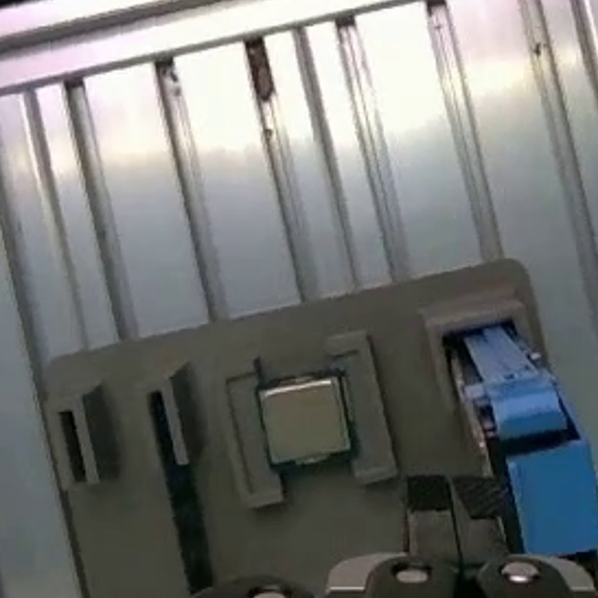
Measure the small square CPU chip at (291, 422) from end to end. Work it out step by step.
Actual span ≈ 3.4 cm
Edges: (263, 427), (345, 415)
Span in the image = √((345 - 263)² + (427 - 415)²) = 83 px
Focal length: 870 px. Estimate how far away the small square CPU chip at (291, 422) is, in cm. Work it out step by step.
Depth = focal length × actual span / span in the image = 870 × 3.4 / 83 = 35.6 cm
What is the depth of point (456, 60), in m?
0.378
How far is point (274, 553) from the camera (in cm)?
36.0
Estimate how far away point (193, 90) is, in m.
0.374
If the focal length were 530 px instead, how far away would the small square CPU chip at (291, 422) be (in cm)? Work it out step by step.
Depth = focal length × actual span / span in the image = 530 × 3.4 / 83 = 21.7 cm
